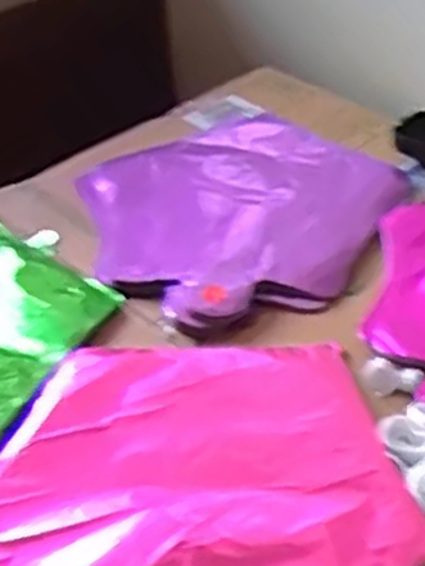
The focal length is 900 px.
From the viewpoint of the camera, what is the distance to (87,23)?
0.92m

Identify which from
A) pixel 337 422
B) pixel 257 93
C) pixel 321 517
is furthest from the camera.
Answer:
pixel 257 93

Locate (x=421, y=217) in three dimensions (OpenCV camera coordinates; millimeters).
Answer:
(158, -50, 669)

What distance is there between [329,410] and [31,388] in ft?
0.59

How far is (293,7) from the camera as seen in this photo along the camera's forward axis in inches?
48.77

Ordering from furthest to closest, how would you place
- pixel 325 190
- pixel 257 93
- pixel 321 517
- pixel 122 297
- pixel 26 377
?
pixel 257 93 → pixel 325 190 → pixel 122 297 → pixel 26 377 → pixel 321 517

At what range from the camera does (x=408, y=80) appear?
51.35 inches

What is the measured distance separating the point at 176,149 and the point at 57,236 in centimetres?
15.3

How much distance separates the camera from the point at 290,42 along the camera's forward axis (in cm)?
128.7

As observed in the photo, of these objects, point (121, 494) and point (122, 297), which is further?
point (122, 297)

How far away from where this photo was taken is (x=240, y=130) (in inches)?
30.89

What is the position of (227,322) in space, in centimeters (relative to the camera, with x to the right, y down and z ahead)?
(1.1, 2.6, 58.9)

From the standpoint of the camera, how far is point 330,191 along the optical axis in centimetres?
69.2

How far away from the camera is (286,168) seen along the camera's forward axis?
72.8 centimetres

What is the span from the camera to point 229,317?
590mm

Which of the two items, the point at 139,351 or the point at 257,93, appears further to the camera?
the point at 257,93

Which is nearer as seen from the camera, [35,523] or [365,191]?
[35,523]

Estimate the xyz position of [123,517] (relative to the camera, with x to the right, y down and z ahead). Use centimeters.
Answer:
(-4.5, 12.1, 46.6)

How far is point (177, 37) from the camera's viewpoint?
1282 mm

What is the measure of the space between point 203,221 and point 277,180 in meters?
0.08

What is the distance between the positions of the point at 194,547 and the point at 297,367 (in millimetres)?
145

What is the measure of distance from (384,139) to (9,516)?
0.49 m
